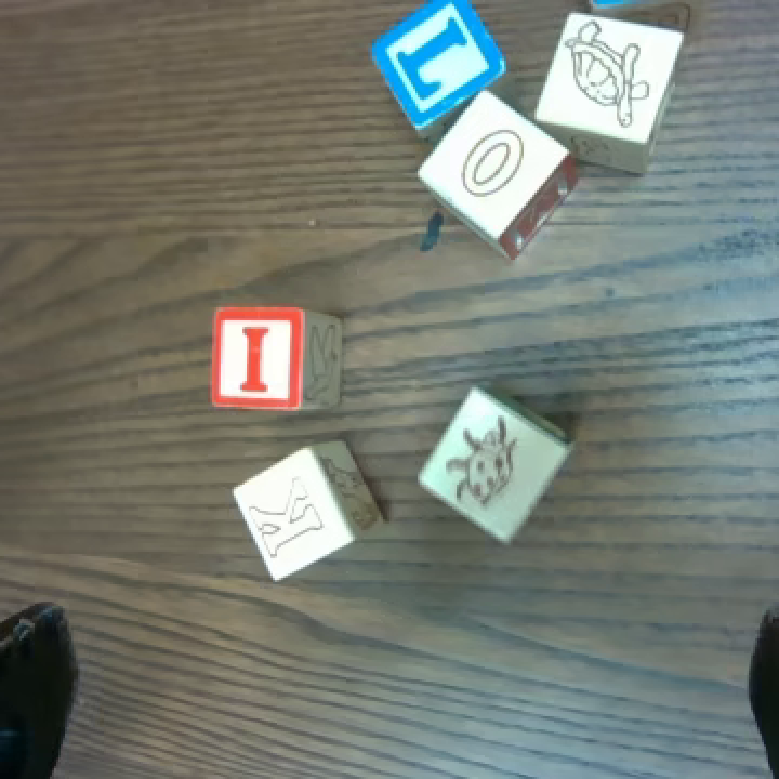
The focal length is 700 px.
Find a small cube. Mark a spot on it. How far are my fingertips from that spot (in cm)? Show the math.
Where the fingertips would meet: pixel (407, 644), depth ~ 9.5 cm
Small cube: pixel (498, 455), depth ~ 18.6 cm
Ahead = object depth - fingertip depth = 18.6 - 9.5 = 9.1 cm
Right of the fingertips ~ 2.4 cm
Down from the fingertips ~ -1.7 cm
Straight-line distance = sqrt(ahead**2 + right**2 + down**2) = sqrt(9.1**2 + 2.4**2 + (-1.7)**2) = 9.6 cm
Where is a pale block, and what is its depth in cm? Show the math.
Location: (498, 174)
Edge pixels: (462, 220), (535, 128)
Span in the image = sqrt((535 - 462)**2 + (220 - 128)**2) = 117 px
Real span ~ 3.0 cm
Depth = focal length * real span / span in the image = 700 * 3.0 / 117 = 17.9 cm
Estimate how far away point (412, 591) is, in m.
0.22
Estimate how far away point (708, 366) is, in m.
0.20
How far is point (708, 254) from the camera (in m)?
0.20
